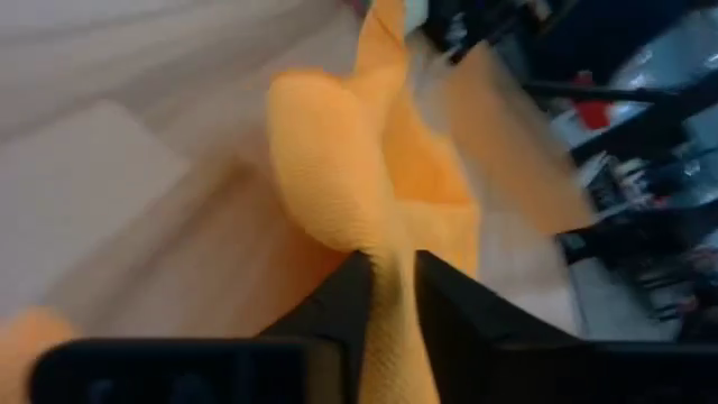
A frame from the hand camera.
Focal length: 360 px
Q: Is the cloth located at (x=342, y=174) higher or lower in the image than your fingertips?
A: Higher.
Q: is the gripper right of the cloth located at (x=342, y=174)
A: Yes.
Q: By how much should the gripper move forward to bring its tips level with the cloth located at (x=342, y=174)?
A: 0.016 metres.
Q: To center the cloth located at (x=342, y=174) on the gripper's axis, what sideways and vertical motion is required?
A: 0.016 metres to the left and 0.025 metres up.
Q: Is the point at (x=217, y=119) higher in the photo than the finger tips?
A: Yes.
